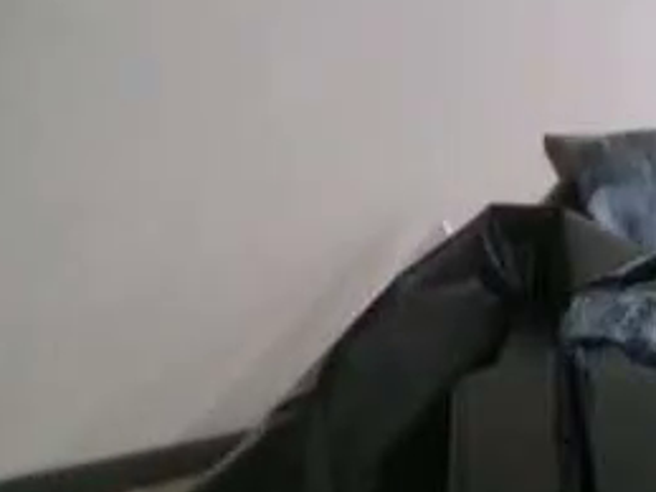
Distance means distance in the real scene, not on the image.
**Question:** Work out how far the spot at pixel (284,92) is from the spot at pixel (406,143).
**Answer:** A string stretched from the spot at pixel (284,92) to the spot at pixel (406,143) would measure 24 cm.

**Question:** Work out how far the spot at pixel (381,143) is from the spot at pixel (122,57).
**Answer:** A string stretched from the spot at pixel (381,143) to the spot at pixel (122,57) would measure 36 cm.

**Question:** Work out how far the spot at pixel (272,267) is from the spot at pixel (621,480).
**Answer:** A string stretched from the spot at pixel (272,267) to the spot at pixel (621,480) would measure 80 cm.

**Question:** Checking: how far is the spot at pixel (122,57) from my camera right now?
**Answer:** The distance from the camera to the spot at pixel (122,57) is 56 cm.

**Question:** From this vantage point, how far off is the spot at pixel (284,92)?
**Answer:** The range from the camera to the spot at pixel (284,92) is 70 cm.

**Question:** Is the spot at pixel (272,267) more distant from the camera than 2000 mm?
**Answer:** no

